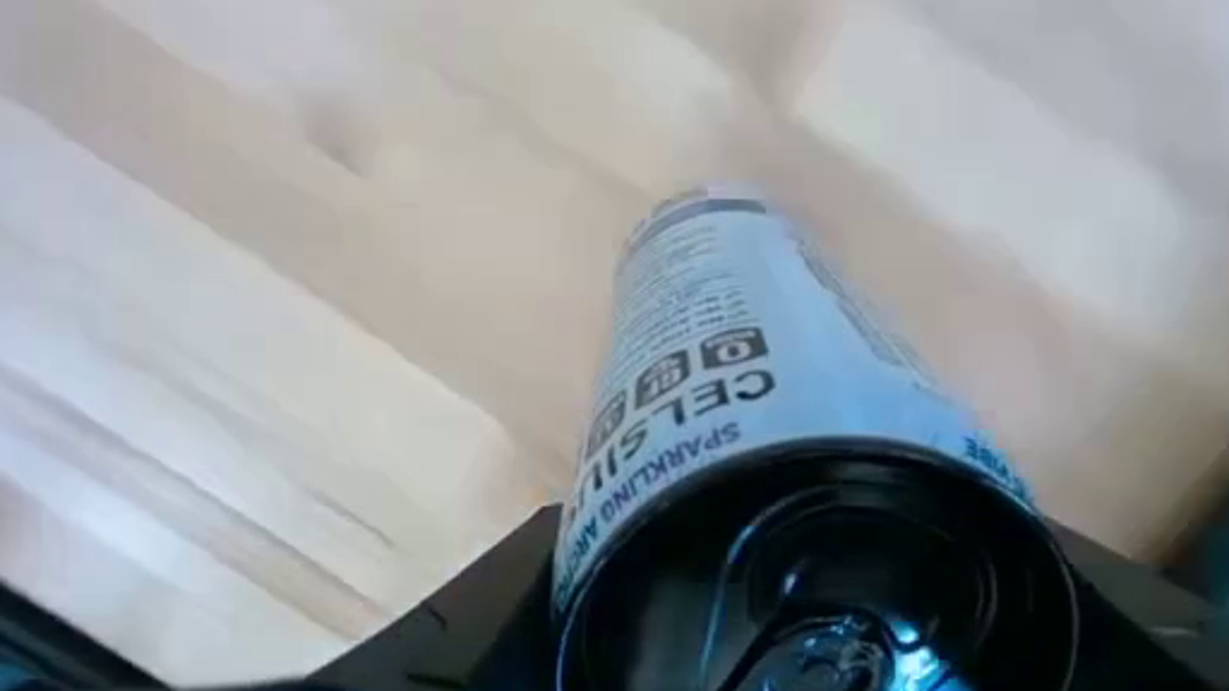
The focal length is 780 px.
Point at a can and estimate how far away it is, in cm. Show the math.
Position in the image: (814, 591)
Opposite edges: (575, 485), (1072, 592)
Apparent size = √((1072 − 575)² + (592 − 485)²) = 508 px
Actual size ≈ 5.3 cm
Depth = focal length × actual size ÷ apparent size = 780 × 5.3 ÷ 508 = 8.1 cm
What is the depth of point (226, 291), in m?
0.28
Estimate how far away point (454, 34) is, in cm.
24.6
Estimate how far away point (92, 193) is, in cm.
27.7
